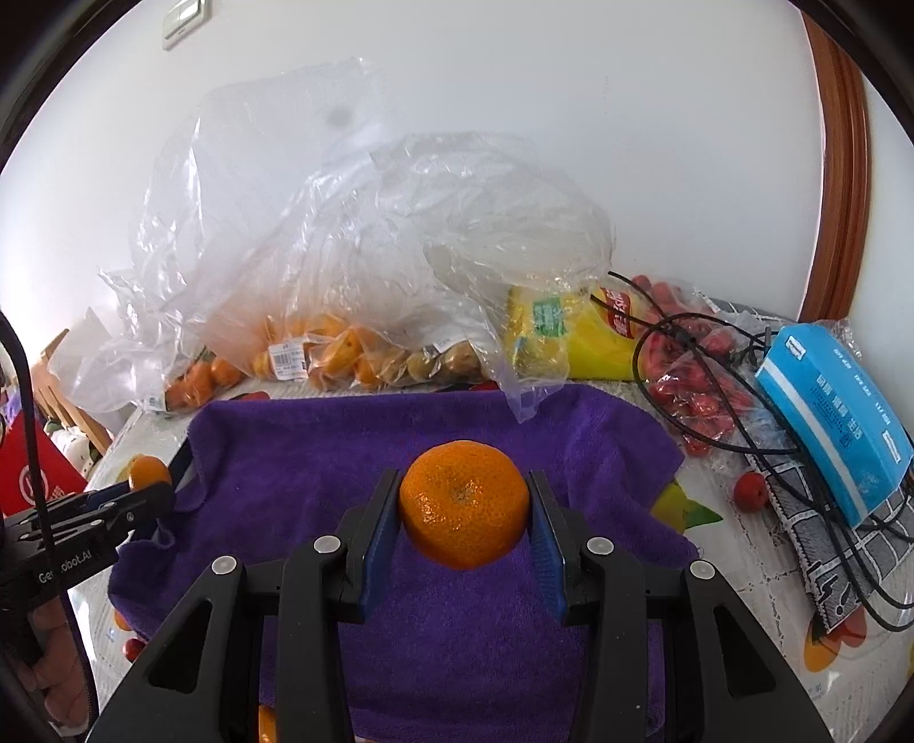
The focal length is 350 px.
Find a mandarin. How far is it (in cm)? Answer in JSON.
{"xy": [464, 499], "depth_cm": 9.5}
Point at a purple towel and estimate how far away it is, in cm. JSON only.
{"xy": [461, 656], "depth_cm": 13.7}
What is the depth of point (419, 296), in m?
0.244
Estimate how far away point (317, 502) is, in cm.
21.6
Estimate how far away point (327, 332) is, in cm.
29.3
